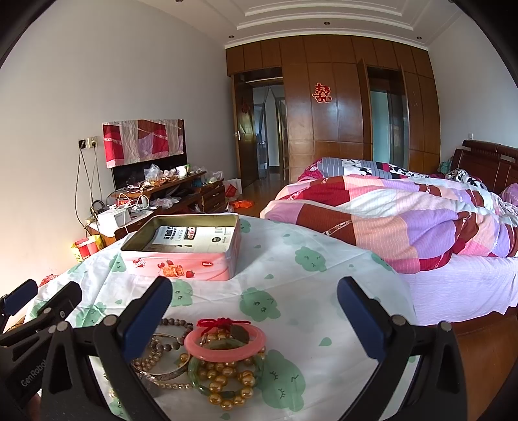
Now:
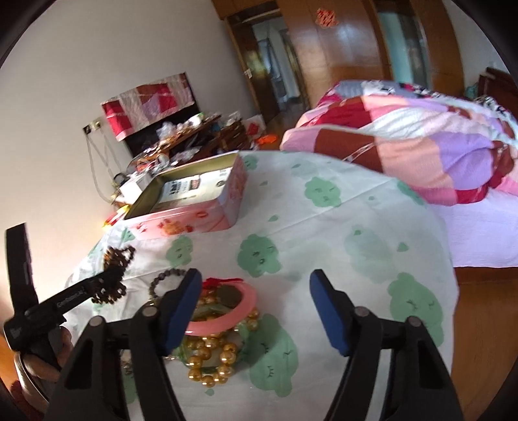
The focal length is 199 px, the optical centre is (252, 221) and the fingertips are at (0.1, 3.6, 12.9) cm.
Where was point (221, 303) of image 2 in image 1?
[236, 339]
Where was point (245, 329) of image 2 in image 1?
[259, 359]
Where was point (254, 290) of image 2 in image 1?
[261, 331]
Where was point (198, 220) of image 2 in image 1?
[201, 268]
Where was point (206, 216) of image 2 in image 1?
[211, 266]
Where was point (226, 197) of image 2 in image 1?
[231, 253]
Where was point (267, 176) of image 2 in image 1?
[260, 241]
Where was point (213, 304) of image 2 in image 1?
[228, 339]
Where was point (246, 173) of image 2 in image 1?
[240, 235]
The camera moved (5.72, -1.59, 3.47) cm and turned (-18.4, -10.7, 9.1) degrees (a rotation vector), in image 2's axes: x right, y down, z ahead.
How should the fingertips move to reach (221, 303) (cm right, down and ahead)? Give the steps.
Match in image 1: (236, 339)
Lens distortion: noticeable, but triangulation still works here
Without the rotation = (236, 339) rotated by (18.4, 10.7, -9.1) degrees = (285, 263)
Parallax in x = 285 - 221 = 64 px
Pixels from centre = 285 - 252 = 33 px
Depth = (focal length × move right - pixels from centre × move ahead) / parallax = (199 × 5.72 - 33 × 3.47) / 64 = (1138.28 - 114.51) / 64 = 1023.77 / 64 = 16.0 cm
Right of the camera ≈ -2.6 cm
Down from the camera ≈ 7.1 cm
Offset = (right, down, depth) - fingertips = (-2.6, 7.1, 16.0) - (0.1, 3.6, 12.9) = (-2.7, 3.5, 3.1) cm
Is that point where the fingertips would close? no
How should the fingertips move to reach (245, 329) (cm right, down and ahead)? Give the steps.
Match in image 1: (259, 359)
Lens distortion: too large to triangulate
Depth by eye ≈ 13.6 cm
Right of the camera ≈ -0.6 cm
Down from the camera ≈ 8.3 cm
Offset = (right, down, depth) - fingertips = (-0.6, 8.3, 13.6) - (0.1, 3.6, 12.9) = (-0.7, 4.7, 0.7) cm
Is that point where the fingertips would close? no
